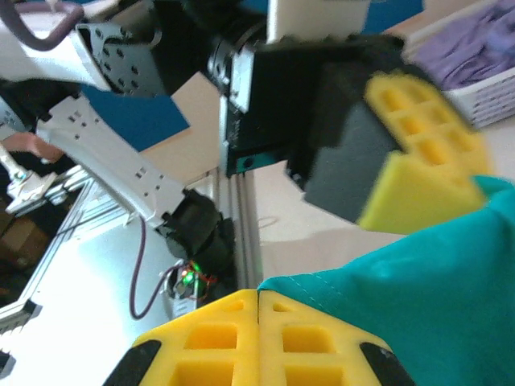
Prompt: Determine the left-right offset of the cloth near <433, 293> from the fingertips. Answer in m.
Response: 0.052 m right, more or less.

